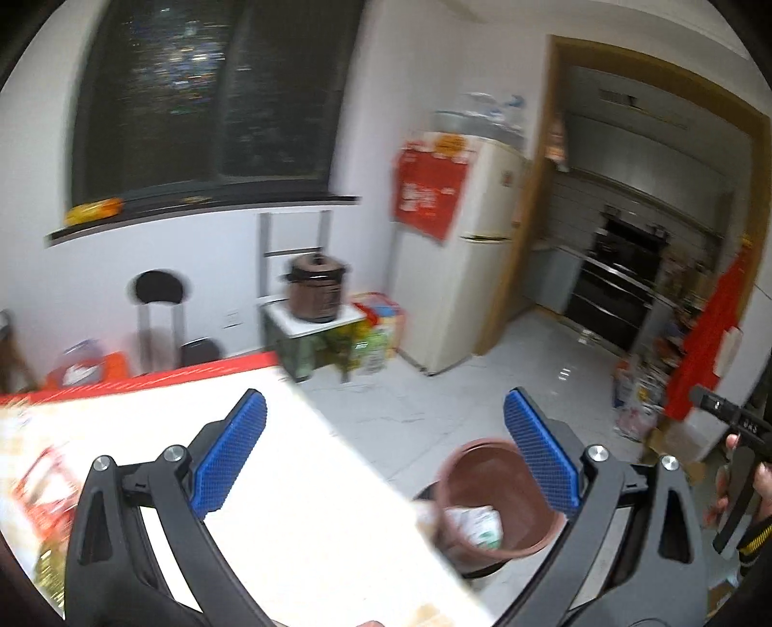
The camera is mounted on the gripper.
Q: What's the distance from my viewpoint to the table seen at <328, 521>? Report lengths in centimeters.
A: approx. 30.7 centimeters
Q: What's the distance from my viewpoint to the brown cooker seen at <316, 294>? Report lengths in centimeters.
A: approx. 121.3 centimeters
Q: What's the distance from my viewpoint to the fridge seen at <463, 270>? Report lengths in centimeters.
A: approx. 144.7 centimeters
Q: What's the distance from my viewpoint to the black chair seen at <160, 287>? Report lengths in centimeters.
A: approx. 77.8 centimeters
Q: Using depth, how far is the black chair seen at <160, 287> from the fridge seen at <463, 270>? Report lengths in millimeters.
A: approx. 1326 millimeters
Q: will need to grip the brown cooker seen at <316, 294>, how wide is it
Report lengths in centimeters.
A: approx. 24.6 centimeters
